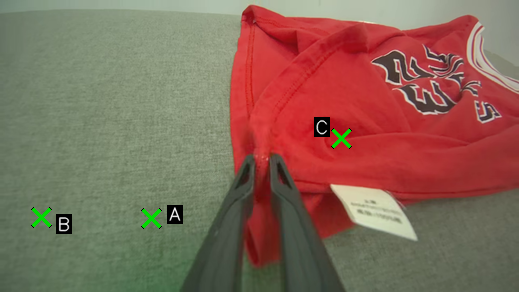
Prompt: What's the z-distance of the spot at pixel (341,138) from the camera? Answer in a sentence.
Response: Measured from the camera, the spot at pixel (341,138) is 12.3 cm away.

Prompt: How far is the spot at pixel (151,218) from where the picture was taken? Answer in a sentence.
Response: From where the picture was taken, the spot at pixel (151,218) is about 9.0 cm away.

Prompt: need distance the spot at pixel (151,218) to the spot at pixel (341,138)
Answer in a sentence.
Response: The 3D distance between the spot at pixel (151,218) and the spot at pixel (341,138) comes to 11.2 cm.

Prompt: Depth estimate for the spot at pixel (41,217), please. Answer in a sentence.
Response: The distance from the camera to the spot at pixel (41,217) comes out to 8.3 cm.

